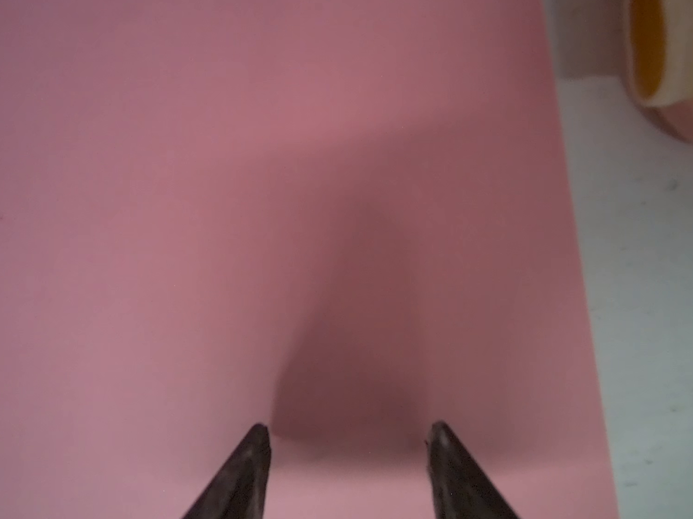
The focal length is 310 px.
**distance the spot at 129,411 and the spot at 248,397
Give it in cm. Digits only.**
3.9

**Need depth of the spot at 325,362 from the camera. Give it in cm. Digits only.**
10.0

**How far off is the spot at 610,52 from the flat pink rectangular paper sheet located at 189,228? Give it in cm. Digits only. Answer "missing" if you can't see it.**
14.0

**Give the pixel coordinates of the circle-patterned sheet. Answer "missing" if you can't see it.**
missing

